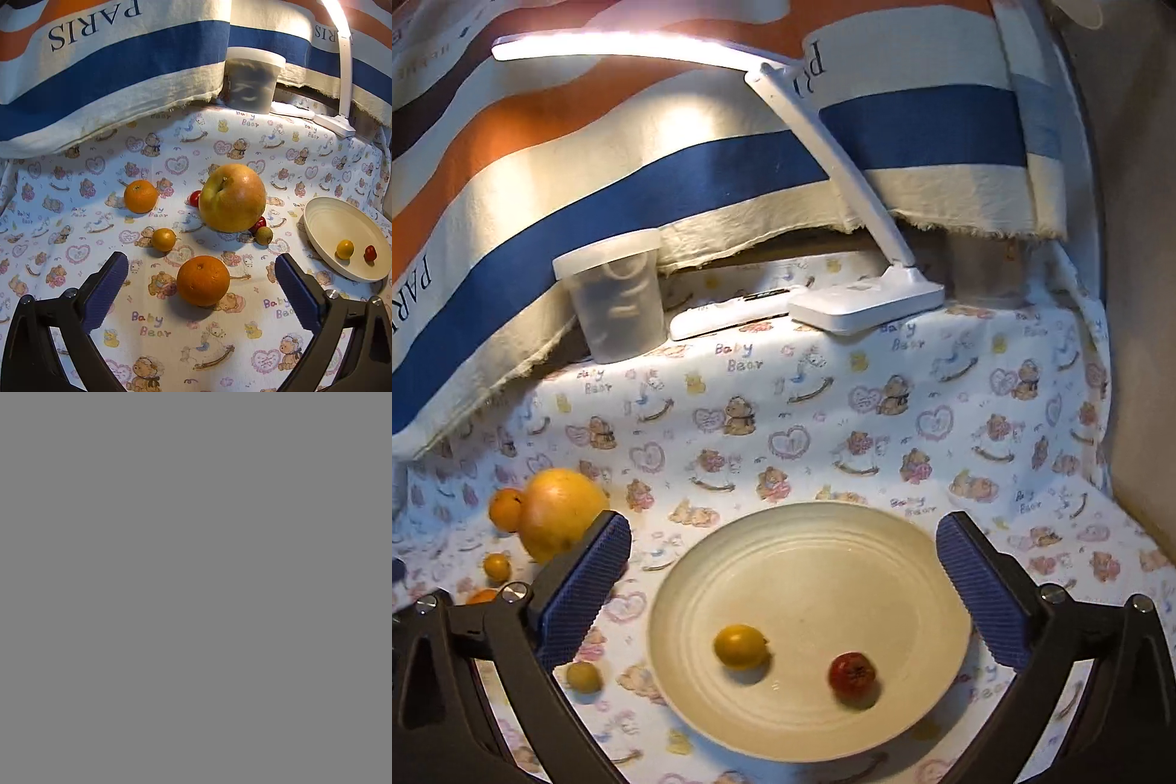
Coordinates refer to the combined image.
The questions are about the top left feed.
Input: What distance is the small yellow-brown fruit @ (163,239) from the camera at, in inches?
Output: 8.0
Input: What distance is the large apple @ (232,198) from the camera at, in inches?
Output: 7.7
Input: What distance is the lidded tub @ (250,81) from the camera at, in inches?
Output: 9.4
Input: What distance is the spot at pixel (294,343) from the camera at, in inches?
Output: 4.6
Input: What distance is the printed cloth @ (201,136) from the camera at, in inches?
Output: 10.2
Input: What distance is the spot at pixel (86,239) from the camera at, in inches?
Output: 8.5
